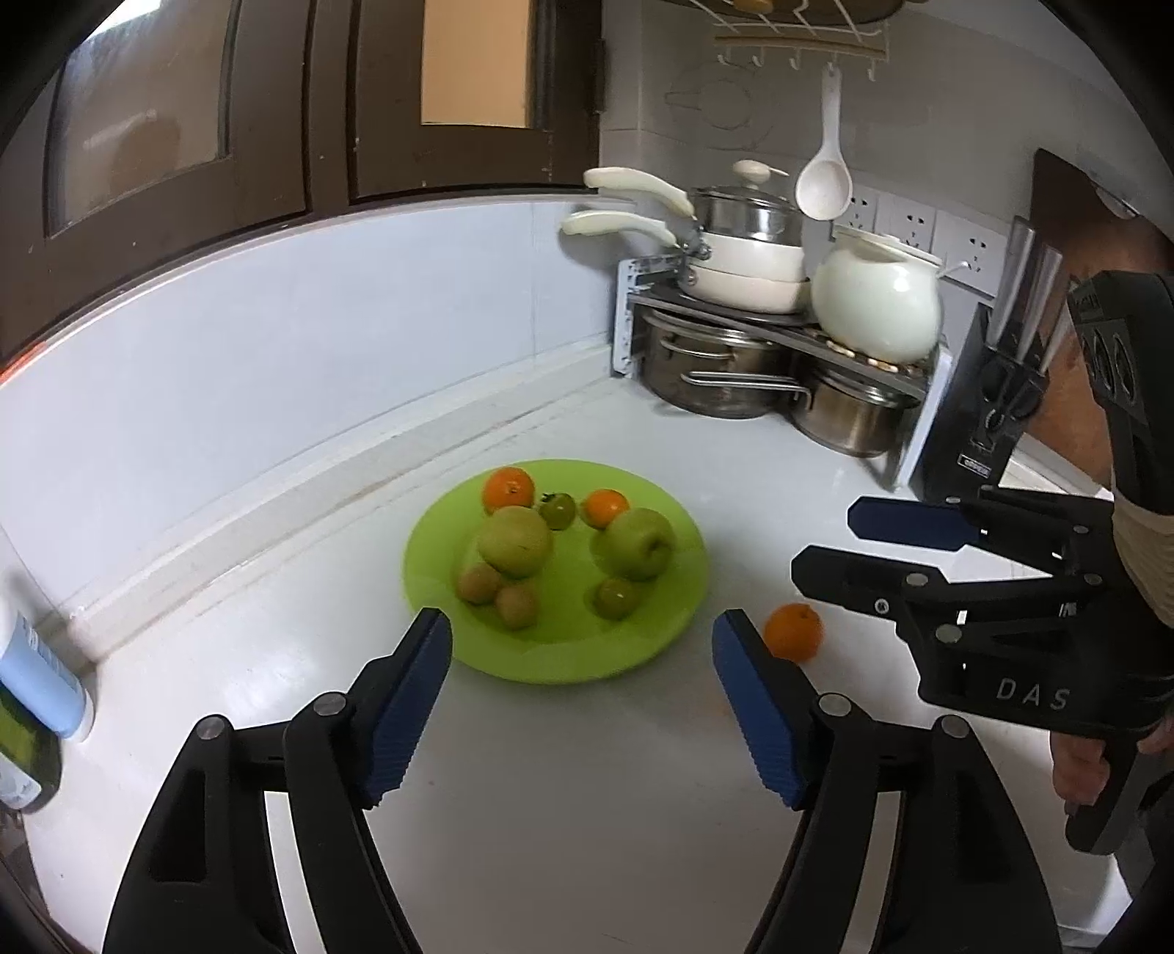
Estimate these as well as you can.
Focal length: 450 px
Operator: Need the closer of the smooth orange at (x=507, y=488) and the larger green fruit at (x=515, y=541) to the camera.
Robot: The larger green fruit.
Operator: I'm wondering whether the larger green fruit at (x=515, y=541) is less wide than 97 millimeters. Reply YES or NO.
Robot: YES.
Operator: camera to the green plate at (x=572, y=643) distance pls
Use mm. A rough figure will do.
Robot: About 269 millimeters.
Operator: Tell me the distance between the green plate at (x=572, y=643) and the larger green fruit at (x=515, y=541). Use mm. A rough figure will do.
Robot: About 78 millimeters.
